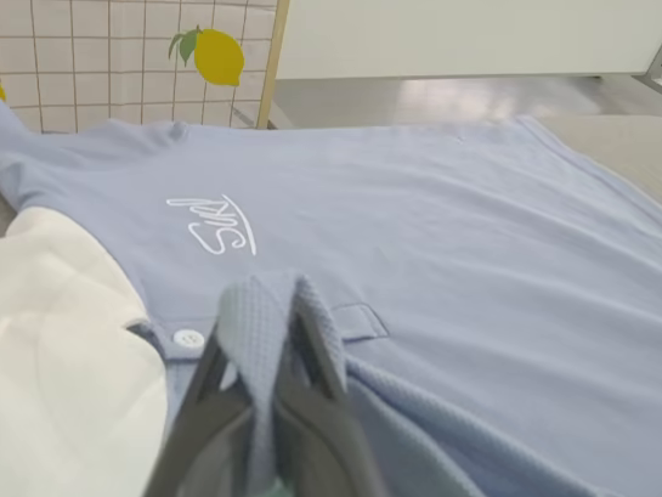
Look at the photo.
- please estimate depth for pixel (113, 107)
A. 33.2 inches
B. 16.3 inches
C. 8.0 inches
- A.
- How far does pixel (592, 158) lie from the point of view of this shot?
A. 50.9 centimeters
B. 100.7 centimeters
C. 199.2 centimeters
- A.
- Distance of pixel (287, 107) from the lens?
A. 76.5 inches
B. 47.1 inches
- B.
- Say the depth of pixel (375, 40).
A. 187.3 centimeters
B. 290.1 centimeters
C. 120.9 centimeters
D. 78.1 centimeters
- C.
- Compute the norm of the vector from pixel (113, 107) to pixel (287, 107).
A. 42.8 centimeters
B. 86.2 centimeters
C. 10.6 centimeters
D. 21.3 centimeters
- A.
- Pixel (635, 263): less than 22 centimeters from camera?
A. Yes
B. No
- B.
